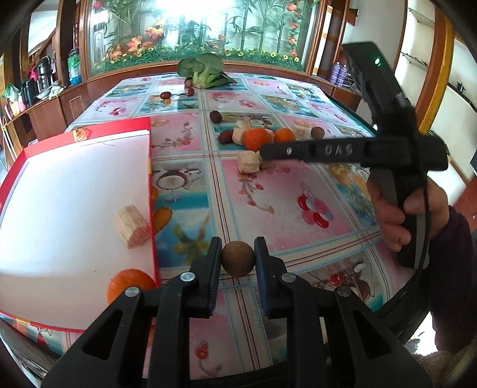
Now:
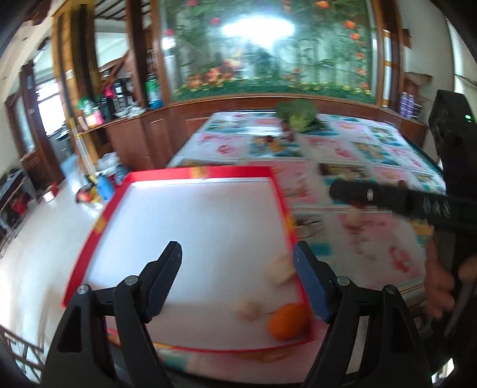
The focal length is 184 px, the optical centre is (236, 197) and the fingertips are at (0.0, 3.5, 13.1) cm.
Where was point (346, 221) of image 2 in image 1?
[234, 167]
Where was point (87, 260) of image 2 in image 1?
out of view
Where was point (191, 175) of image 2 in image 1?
[73, 139]
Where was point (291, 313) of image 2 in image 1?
[124, 278]
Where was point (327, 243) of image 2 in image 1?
[205, 192]
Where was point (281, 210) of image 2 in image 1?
[150, 160]
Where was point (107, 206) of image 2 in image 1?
[2, 186]
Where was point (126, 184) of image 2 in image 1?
[21, 160]
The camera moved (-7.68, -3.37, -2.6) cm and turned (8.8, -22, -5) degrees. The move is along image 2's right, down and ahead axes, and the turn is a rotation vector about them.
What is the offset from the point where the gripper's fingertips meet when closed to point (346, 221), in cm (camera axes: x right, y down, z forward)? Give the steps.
Same point in image 1: (234, 167)
Lens distortion: too large to triangulate
Estimated depth ~ 22.9 cm
Right of the camera ~ 15.8 cm
Down from the camera ~ 3.5 cm
Offset = (right, down, depth) - fingertips = (15.8, 3.5, 22.9) - (0.0, 3.5, 13.1) = (15.8, 0.0, 9.8) cm
If I closed now, would that point be between the fingertips? no
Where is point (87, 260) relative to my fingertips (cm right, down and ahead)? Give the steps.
Same point in image 1: out of view, so can't triangulate
Estimated depth ~ 16.9 cm
Right of the camera ~ -19.3 cm
Down from the camera ~ 8.2 cm
Offset = (right, down, depth) - fingertips = (-19.3, 8.2, 16.9) - (0.0, 3.5, 13.1) = (-19.3, 4.7, 3.8) cm
If I closed now, would that point be between the fingertips? no
